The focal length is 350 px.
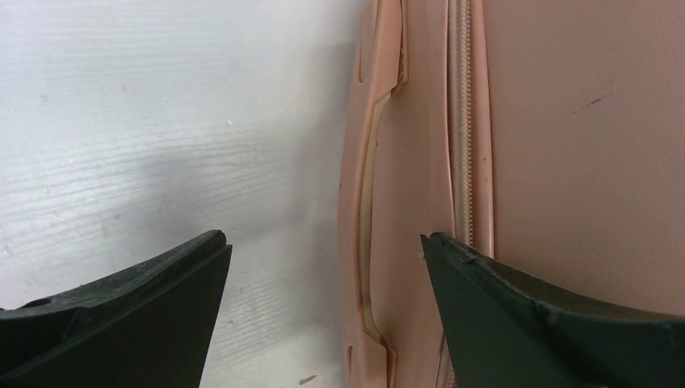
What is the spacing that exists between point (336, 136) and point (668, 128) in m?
0.17

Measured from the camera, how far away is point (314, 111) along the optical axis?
0.764 feet

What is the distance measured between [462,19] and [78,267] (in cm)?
21.7

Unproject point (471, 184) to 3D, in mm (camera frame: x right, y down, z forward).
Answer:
(50, -5, 135)

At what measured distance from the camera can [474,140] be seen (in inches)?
5.30

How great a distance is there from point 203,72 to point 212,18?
32mm

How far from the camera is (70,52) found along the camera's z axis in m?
0.18

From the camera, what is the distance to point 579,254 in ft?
0.36

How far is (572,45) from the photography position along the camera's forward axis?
114mm

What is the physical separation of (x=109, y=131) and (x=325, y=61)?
13.7 cm

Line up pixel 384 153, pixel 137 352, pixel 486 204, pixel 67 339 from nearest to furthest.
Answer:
1. pixel 67 339
2. pixel 137 352
3. pixel 486 204
4. pixel 384 153

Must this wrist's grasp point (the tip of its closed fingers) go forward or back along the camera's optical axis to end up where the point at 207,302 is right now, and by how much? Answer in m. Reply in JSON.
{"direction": "back", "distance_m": 0.024}

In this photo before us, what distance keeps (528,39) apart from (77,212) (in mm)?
222

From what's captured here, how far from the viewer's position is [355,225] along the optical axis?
0.551 ft

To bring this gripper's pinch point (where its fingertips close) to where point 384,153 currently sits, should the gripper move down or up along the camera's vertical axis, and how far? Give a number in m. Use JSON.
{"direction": "up", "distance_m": 0.039}

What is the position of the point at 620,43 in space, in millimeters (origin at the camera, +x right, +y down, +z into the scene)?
(85, -47, 104)

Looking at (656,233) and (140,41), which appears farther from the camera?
(140,41)

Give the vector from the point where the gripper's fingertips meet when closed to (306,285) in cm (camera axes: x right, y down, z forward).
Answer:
(-1.8, 4.1, 8.5)

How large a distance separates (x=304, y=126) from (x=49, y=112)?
135 mm

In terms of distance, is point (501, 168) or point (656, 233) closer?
point (656, 233)

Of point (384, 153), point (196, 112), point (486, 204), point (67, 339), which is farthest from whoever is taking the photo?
point (196, 112)

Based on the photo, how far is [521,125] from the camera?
4.97 inches

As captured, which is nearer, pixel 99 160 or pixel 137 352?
pixel 137 352

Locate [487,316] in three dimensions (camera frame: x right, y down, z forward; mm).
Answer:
(39, 31, 92)

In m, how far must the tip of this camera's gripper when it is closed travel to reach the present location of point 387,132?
0.06

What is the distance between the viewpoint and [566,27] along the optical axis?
115 mm

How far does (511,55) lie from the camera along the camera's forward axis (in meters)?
0.13
